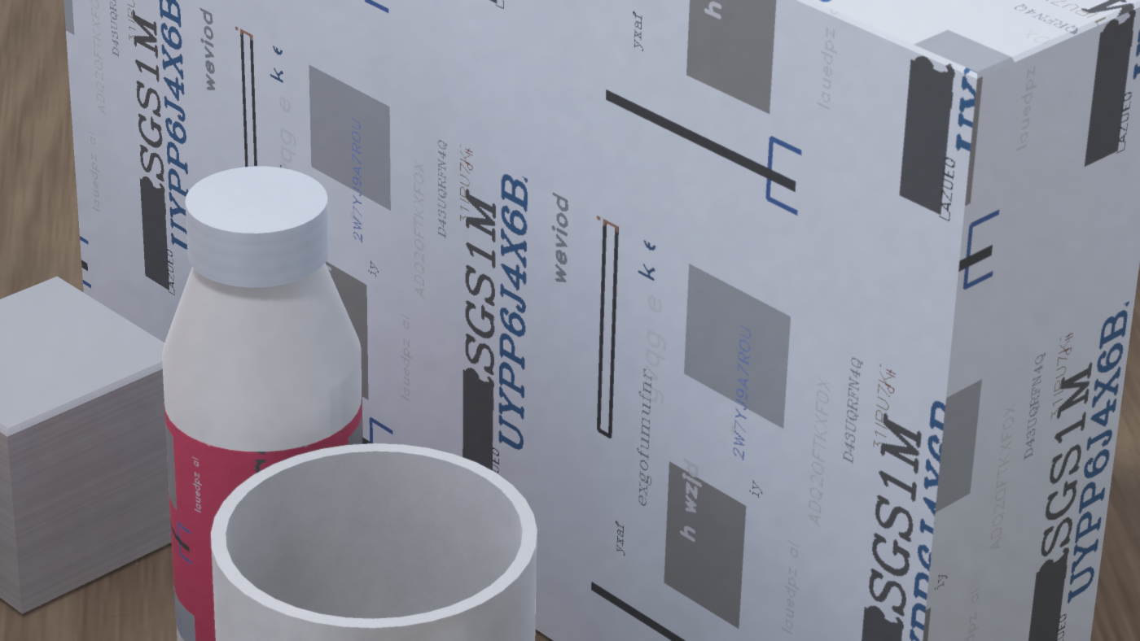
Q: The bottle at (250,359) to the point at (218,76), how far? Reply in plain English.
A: Just about 12.0cm.
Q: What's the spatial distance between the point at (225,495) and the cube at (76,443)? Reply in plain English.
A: My estimate is 6.9cm.
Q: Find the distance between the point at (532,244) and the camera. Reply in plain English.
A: About 68.5cm from the camera.
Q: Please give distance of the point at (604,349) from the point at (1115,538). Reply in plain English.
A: They're about 16.8cm apart.
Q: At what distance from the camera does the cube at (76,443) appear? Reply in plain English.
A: I'd say 72.8cm.
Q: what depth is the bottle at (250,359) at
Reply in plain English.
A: Approximately 65.8cm.
